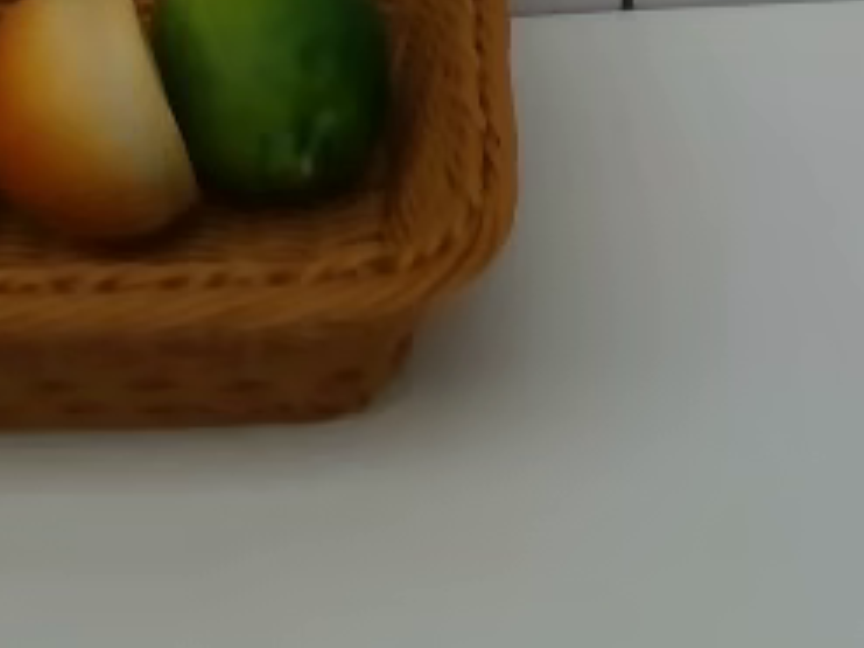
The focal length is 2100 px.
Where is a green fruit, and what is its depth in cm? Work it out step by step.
Pixel: (274, 57)
Opposite edges: (159, 61), (390, 61)
Size in pixels = 390 - 159 = 231 px
Physical size: about 6.0 cm
Distance = focal length * physical size / size in pixels = 2100 * 6.0 / 231 = 54.5 cm
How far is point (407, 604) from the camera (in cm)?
47.1
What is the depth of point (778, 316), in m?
0.53
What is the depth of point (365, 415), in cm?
51.5
